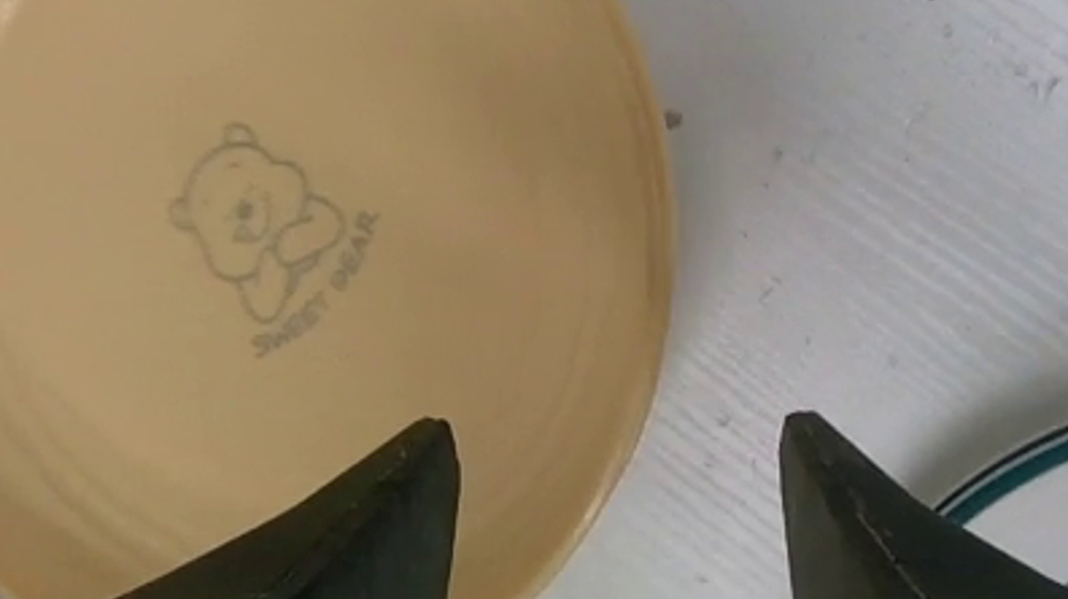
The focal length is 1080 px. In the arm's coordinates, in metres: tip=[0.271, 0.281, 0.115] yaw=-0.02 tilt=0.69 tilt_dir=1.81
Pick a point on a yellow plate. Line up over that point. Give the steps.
Yellow plate: at (238, 155)
Where the gripper would land: (729, 310)
Gap right in the image ≈ -0.110 m
Gap up in the image ≈ 0.035 m
Image right, in the arm's axes = (cos(yaw), sin(yaw)) = (cos(-0.02), sin(-0.02)) = (1.000, -0.020)
Image up, in the arm's axes = (-sin(yaw), cos(yaw)) = (0.020, 1.000)
Move = gap right · image right + gap up · image up = -0.110 · (1.000, -0.020) + 0.035 · (0.020, 1.000) = (-0.109, 0.037) m
Goal = tip + move = (0.271, 0.281) + (-0.109, 0.037) = (0.162, 0.318) m
Length of the move = √((-0.109)² + 0.037²) = 0.115 m
Lined up before moving (within 0.02 m)? 0.115 ≥ 0.02, so no
